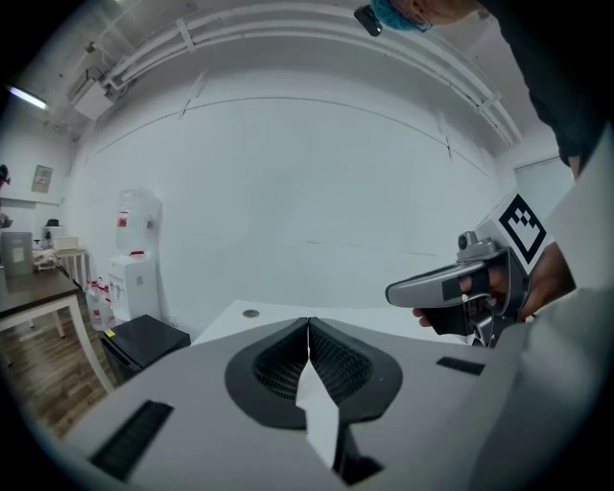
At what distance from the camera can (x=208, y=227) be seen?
0.81 metres

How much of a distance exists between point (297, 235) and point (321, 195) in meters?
0.28

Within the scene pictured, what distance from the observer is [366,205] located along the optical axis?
853 mm

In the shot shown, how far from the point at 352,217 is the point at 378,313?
55.5 centimetres

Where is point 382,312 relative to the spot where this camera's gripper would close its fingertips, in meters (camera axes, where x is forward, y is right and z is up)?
(0.519, 0.357, -0.268)

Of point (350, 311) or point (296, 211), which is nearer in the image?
point (350, 311)

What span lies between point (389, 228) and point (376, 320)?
0.59 metres

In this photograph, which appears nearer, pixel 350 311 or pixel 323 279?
pixel 350 311

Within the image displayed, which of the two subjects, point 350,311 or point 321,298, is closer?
point 350,311

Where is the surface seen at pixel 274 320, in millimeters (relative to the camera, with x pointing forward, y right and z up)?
(503, -123, -279)

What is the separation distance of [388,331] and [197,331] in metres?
1.22

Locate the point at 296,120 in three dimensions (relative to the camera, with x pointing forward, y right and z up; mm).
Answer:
(802, -74, 866)

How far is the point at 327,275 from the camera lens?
2.812 feet

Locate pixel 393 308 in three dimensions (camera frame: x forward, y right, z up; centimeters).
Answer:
(66.9, 45.7, -32.8)

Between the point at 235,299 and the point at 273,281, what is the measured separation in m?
0.29

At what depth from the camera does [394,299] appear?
135mm

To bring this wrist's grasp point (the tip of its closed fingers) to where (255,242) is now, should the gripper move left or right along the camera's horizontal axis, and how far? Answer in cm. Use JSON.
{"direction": "left", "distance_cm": 31.6}

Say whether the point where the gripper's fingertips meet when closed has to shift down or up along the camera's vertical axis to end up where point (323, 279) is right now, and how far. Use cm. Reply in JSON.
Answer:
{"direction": "down", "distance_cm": 14.5}

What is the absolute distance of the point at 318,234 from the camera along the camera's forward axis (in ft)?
2.77

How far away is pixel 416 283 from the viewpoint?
11.8 centimetres

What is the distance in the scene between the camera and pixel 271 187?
32.19 inches

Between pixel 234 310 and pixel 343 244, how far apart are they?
671 mm

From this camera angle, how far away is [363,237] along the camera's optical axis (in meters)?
0.86

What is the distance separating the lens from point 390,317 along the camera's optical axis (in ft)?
1.88

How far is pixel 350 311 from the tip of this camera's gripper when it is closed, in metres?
0.62
